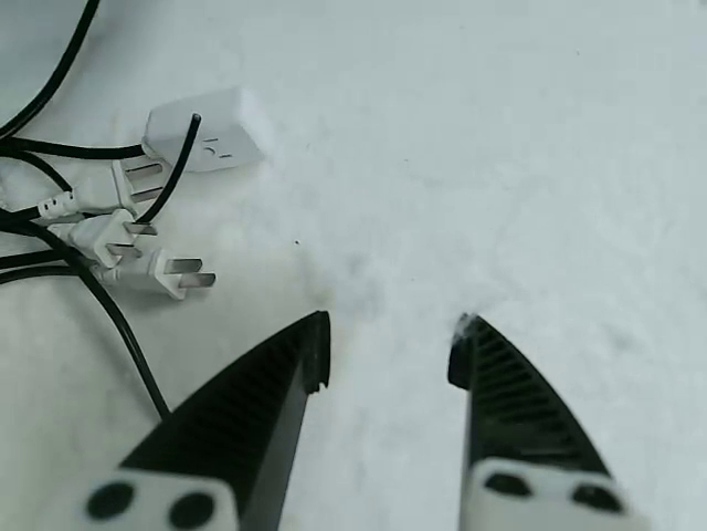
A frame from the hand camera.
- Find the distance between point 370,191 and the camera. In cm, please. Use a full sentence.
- The z-distance from the camera to point 370,191 is 23.0 cm.
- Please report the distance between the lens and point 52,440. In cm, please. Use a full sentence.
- In camera coordinates, point 52,440 has a depth of 19.6 cm.
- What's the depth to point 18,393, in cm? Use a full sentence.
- In camera coordinates, point 18,393 has a depth of 20.3 cm.
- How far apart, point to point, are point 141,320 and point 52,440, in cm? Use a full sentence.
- The segment joining point 141,320 and point 52,440 has a length of 5.6 cm.
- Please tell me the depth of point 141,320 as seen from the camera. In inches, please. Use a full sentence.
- The range from the camera to point 141,320 is 8.4 in.
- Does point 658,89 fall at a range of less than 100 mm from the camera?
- No.
